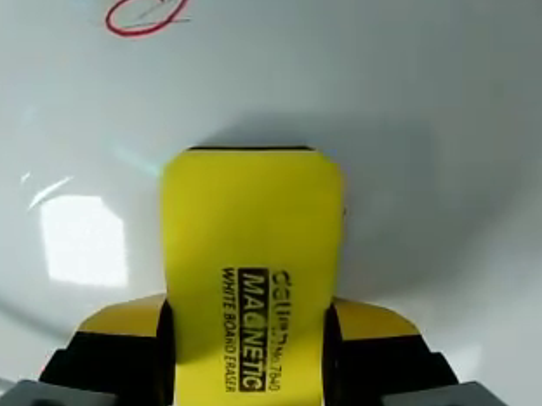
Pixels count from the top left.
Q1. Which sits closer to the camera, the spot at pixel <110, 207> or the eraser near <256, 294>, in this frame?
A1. The eraser near <256, 294>.

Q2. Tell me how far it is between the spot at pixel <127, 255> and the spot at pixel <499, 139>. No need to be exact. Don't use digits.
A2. One hundred forty-nine millimetres.

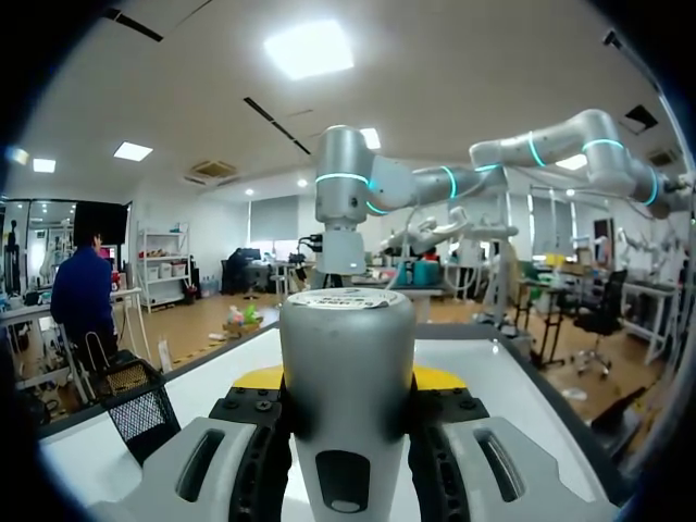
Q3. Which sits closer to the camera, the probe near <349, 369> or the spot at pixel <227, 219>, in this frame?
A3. The probe near <349, 369>.

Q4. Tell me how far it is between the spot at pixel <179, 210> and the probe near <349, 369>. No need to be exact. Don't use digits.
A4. Five thousand three hundred eighty-one millimetres.

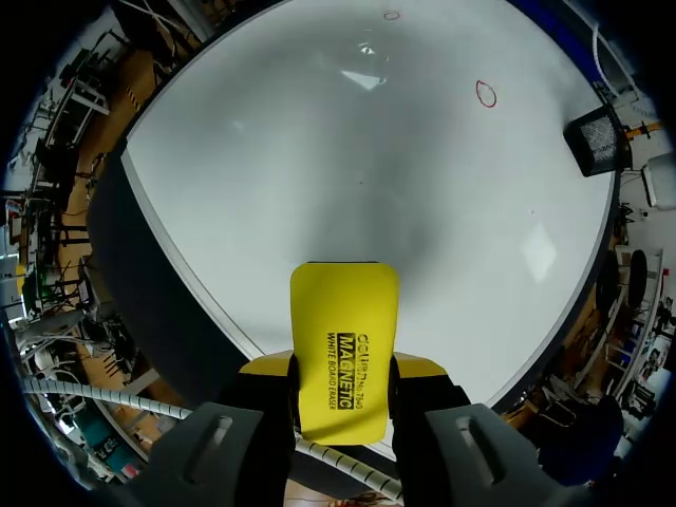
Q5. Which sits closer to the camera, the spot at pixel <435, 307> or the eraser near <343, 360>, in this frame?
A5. The eraser near <343, 360>.

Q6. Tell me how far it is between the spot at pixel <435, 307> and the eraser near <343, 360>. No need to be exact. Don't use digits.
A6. One hundred six millimetres.

